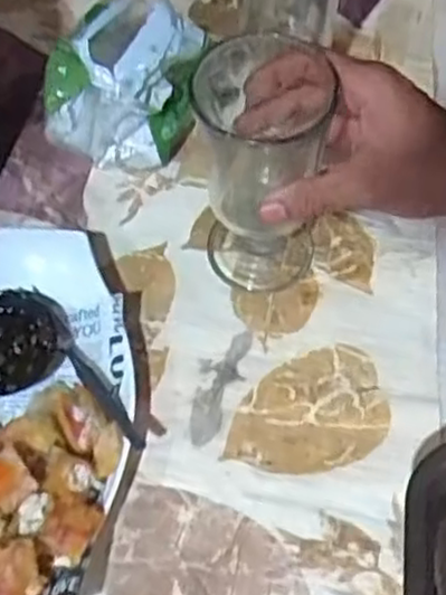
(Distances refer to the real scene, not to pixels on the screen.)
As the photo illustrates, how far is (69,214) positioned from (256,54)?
0.566 feet

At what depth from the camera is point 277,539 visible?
428 millimetres

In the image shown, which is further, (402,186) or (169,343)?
(169,343)

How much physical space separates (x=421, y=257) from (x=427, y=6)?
0.229 m

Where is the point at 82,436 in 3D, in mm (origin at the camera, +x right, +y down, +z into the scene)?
(-75, 75, 430)

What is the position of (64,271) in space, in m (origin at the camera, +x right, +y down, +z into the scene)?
(-0.095, -0.015, 0.488)

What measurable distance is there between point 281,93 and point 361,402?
0.594ft

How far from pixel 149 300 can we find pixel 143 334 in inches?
0.92

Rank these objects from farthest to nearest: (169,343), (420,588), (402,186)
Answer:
(169,343) > (402,186) > (420,588)

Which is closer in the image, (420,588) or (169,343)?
(420,588)

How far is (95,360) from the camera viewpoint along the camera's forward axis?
472 millimetres

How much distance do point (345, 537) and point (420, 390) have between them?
101 mm

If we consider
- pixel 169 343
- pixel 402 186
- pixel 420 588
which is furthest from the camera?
pixel 169 343

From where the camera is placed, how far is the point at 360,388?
1.549 feet

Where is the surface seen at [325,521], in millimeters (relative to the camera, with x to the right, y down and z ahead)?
(56, 123, 432)

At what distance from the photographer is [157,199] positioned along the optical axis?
53.8cm

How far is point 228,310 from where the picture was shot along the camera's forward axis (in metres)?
0.496

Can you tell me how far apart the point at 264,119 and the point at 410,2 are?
0.806 ft

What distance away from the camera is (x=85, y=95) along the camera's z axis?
53.0 cm

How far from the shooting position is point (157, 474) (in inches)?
17.59

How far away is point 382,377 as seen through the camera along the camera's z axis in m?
0.478

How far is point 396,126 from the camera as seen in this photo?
0.398 meters
